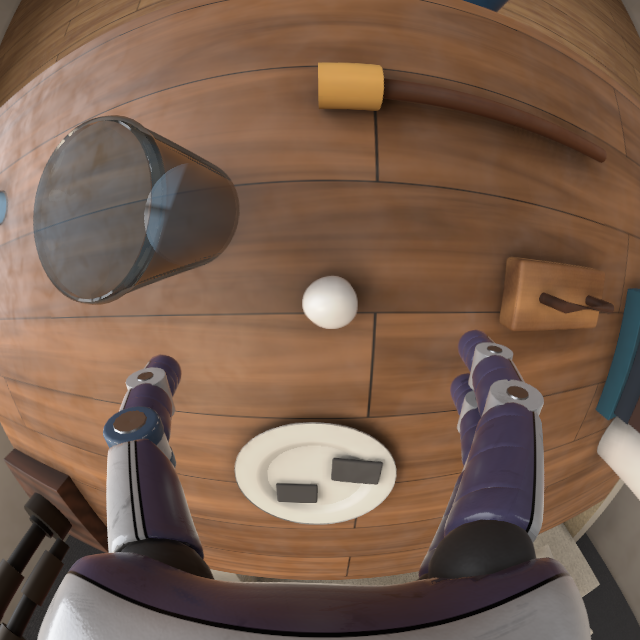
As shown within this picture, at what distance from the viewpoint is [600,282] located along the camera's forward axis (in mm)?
182

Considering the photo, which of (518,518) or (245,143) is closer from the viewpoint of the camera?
(518,518)

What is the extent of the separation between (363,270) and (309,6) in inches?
9.63

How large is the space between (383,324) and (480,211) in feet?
0.405

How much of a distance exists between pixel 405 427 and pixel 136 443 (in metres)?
0.244

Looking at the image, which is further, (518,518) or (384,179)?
(384,179)

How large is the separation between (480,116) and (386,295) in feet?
0.580

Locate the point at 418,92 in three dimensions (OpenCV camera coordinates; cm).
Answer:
(6.8, -15.7, 14.4)

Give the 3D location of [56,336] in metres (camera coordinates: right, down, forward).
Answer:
(-0.303, 0.019, 0.228)

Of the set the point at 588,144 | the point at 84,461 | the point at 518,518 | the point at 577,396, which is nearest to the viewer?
the point at 518,518

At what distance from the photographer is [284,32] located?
0.146 metres

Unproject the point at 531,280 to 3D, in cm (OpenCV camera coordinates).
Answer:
(17.0, -3.2, 18.4)

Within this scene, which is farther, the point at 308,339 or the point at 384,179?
the point at 308,339

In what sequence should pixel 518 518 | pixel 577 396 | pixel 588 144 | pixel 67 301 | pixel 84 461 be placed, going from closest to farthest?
pixel 518 518, pixel 588 144, pixel 67 301, pixel 577 396, pixel 84 461

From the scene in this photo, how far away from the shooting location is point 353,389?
0.787 ft

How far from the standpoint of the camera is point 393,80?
14.2 cm

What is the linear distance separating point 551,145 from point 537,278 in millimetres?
137

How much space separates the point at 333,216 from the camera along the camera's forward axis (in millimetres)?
197

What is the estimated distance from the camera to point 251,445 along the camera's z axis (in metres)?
0.247

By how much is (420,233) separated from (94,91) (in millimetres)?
341

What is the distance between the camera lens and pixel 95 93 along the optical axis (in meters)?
0.151

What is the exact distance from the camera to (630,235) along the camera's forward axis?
0.611 ft

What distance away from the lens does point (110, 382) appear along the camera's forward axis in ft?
0.798
